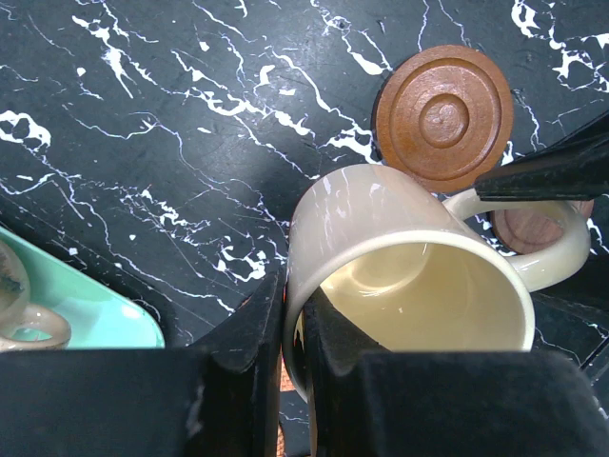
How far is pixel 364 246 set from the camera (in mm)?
108

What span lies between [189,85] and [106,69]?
0.060 metres

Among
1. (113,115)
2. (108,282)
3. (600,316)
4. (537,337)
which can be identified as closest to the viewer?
(600,316)

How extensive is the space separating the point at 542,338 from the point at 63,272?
42.8 centimetres

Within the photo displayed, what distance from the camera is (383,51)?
0.918 ft

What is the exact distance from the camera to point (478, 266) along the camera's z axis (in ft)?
0.444

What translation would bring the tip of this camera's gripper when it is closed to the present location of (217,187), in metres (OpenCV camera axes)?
(-0.061, -0.053, 0.144)

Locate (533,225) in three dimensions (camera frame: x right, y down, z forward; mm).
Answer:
(201, -5, 315)

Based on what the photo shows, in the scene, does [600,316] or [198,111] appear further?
[198,111]

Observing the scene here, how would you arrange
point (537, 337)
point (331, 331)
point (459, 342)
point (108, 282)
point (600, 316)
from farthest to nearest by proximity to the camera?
point (537, 337) → point (108, 282) → point (459, 342) → point (600, 316) → point (331, 331)

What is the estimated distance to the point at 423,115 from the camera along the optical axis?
286 millimetres

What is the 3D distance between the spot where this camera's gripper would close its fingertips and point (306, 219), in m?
0.024

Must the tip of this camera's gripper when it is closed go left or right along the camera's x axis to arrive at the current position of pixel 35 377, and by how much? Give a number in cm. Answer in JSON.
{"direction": "left", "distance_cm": 2.1}

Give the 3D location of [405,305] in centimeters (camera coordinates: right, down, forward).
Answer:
(5.3, 3.7, 18.4)

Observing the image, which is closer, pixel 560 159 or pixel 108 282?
pixel 560 159

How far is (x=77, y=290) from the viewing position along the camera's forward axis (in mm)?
299

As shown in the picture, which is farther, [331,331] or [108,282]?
[108,282]

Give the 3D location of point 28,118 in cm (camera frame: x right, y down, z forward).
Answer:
(-19.8, -8.3, 27.1)

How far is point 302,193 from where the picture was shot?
300 millimetres

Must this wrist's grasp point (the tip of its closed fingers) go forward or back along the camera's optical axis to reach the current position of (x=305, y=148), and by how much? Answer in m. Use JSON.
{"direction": "forward", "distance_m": 0.142}

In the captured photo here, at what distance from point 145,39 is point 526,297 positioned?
283 millimetres

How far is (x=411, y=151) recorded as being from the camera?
288mm

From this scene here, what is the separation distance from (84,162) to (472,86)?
0.300 meters

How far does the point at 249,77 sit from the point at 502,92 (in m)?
0.192

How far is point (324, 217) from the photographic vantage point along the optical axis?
0.456 feet

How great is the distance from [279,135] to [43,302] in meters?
0.232

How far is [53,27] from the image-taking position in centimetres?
25.9
